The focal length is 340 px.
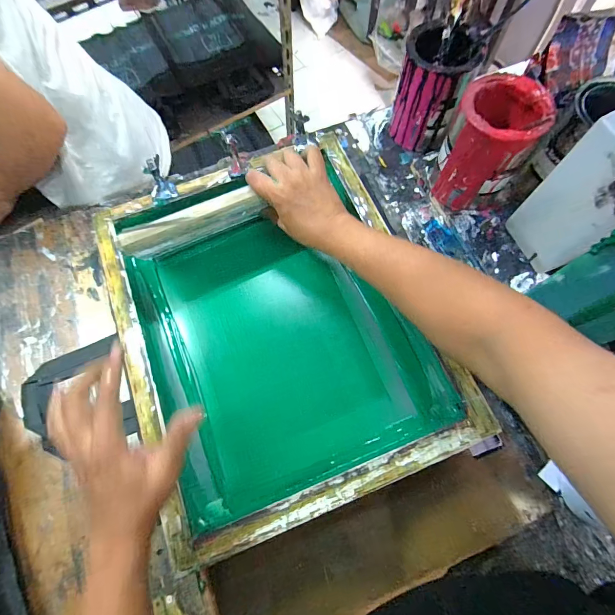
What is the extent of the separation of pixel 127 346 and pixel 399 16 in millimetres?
1939

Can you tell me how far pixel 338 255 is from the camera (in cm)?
42.2

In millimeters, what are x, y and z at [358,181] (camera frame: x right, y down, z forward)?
(80, -194, 530)

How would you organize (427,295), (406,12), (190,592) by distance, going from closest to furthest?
(427,295) → (190,592) → (406,12)

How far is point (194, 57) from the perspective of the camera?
1.162 metres

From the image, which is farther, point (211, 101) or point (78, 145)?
point (211, 101)

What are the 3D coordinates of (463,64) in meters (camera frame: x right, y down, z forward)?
(0.222, -0.345, 0.487)

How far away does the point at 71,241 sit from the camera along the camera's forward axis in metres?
0.563

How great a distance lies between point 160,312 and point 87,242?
18.7cm

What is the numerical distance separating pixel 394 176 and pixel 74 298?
55.0 cm

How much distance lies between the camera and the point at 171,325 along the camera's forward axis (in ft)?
1.656

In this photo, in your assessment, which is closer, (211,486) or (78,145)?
(211,486)

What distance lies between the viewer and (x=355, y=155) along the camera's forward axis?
60.2 centimetres

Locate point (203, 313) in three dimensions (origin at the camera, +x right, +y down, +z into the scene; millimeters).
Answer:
(-155, 9, 511)

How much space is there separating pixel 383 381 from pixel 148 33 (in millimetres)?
1505

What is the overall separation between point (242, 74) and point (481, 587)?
52.51 inches

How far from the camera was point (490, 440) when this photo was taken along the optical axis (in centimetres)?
43.6

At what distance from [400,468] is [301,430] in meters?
0.131

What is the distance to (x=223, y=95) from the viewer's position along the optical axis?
1090 mm

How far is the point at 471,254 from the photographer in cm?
51.5

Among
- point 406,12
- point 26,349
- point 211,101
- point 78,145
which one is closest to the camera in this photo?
point 26,349

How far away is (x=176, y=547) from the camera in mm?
375

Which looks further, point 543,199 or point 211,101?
point 211,101
